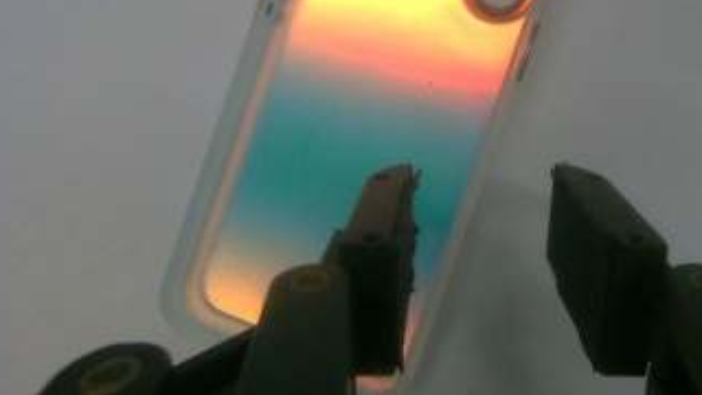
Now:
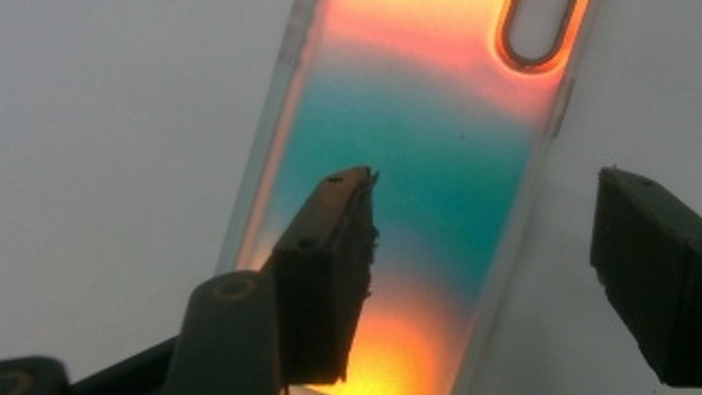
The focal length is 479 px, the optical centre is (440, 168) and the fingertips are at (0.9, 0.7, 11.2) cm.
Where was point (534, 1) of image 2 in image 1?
out of view
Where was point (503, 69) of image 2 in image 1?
[472, 19]
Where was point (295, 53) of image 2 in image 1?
[276, 5]
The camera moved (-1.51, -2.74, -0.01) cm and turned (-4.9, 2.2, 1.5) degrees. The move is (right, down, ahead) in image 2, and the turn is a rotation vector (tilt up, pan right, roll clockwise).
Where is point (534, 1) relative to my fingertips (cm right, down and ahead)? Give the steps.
In image 1: out of view, so can't triangulate
Estimated depth ≈ 13.3 cm
Right of the camera = (x − centre x) × depth ÷ focal length = (534 − 440) × 13.3 ÷ 479 = 2.6 cm
Down from the camera = (y − centre y) × depth ÷ focal length = (1 − 168) × 13.3 ÷ 479 = -4.6 cm
Offset = (right, down, depth) − fingertips = (2.6, -4.6, 13.3) − (0.9, 0.7, 11.2) = (1.7, -5.3, 2.1) cm
Would closing now pinch that exact spot? no
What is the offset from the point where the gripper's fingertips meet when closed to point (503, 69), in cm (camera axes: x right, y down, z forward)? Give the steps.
In image 1: (472, 19)
Lens distortion: small
Corrected for the turn = (472, 19) rotated by (4.9, -2.2, -1.5) degrees = (450, -28)
Shift in y = -28 − 69 = -97 px
Pixels from centre = -28 − 168 = -196 px
Depth = (focal length × move down − pixels from centre × move ahead) ÷ shift = (479 × (-2.74) − (-196) × (-0.01)) ÷ (-97) = (-1312.46 − 1.96) ÷ (-97) = -1314.42 ÷ (-97) = 13.6 cm
Right of the camera = (x − centre x) × depth ÷ focal length = (503 − 440) × 13.6 ÷ 479 = 1.8 cm
Down from the camera = (y − centre y) × depth ÷ focal length = (69 − 168) × 13.6 ÷ 479 = -2.8 cm
Offset = (right, down, depth) − fingertips = (1.8, -2.8, 13.6) − (0.9, 0.7, 11.2) = (0.9, -3.5, 2.4) cm
Would closing now pinch that exact spot? no
